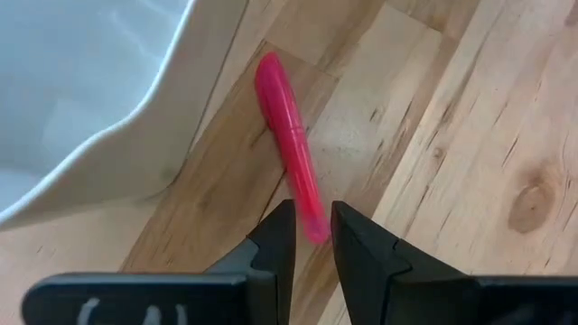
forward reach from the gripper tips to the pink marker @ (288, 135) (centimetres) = 3.2
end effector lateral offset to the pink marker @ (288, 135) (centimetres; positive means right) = -1.1
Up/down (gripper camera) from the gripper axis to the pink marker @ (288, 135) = up
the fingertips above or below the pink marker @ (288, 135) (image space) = below
